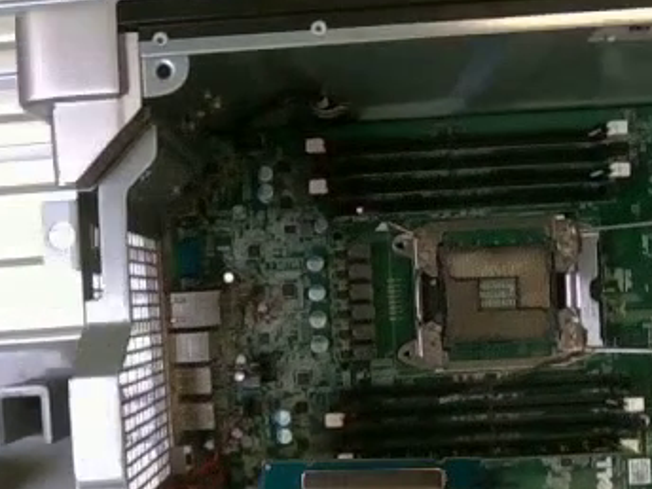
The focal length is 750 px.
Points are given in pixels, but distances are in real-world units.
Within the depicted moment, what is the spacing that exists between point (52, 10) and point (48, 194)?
0.18 meters

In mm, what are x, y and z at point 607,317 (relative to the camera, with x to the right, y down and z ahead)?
(144, 38, 380)

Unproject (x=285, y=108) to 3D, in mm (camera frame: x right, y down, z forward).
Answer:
(-19, -62, 356)

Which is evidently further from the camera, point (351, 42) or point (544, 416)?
point (544, 416)

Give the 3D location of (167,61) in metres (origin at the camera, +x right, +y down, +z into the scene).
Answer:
(-0.050, -0.058, 0.243)

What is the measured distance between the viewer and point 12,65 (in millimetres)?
419

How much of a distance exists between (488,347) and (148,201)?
0.611ft

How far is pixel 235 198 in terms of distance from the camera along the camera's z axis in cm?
39.0

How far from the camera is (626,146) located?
0.37m

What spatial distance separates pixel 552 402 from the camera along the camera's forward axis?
0.37 metres

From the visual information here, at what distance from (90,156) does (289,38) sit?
74mm

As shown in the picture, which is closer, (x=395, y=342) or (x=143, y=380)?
(x=143, y=380)

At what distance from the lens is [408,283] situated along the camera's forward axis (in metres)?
0.38

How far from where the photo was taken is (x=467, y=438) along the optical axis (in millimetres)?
372

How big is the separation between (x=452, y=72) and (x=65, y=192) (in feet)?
0.53

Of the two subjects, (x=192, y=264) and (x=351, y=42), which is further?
(x=192, y=264)

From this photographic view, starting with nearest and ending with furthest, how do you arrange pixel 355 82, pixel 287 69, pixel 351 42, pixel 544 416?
1. pixel 351 42
2. pixel 287 69
3. pixel 355 82
4. pixel 544 416

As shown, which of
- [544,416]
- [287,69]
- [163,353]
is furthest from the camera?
[544,416]

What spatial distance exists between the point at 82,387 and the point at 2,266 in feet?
0.68

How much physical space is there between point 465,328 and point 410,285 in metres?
0.04

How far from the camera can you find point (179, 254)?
0.38m

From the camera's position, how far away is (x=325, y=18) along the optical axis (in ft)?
0.79

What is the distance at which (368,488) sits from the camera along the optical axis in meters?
0.14
